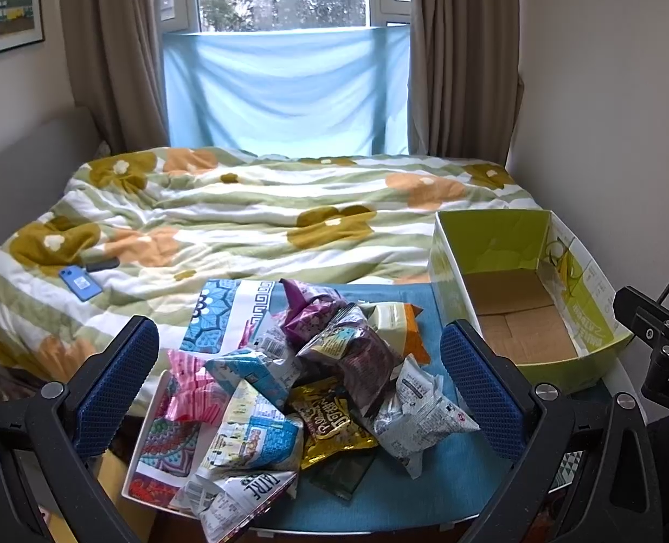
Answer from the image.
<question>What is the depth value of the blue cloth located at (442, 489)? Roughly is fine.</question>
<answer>around 12 in</answer>
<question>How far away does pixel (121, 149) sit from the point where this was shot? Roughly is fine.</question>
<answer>around 51 in</answer>
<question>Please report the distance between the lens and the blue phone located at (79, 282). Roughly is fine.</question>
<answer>around 29 in</answer>
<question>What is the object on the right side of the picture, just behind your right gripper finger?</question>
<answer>It is an open, empty green cardboard box.</answer>
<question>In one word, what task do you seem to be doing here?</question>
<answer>Sorting</answer>
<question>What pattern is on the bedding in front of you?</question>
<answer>It has green and white stripes with large orange and mustard-brown flowers.</answer>
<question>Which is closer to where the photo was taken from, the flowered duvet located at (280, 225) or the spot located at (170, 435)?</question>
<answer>the spot located at (170, 435)</answer>
